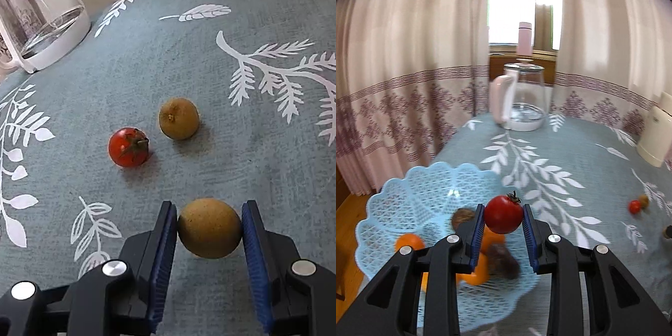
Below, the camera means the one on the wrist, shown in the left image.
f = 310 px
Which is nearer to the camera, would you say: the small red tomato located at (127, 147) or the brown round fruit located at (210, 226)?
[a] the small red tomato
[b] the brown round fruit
[b]
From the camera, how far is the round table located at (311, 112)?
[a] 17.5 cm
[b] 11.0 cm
[a]
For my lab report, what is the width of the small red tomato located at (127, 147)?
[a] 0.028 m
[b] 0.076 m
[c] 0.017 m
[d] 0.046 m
[a]
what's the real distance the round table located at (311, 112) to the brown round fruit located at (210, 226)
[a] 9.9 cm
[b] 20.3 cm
[a]
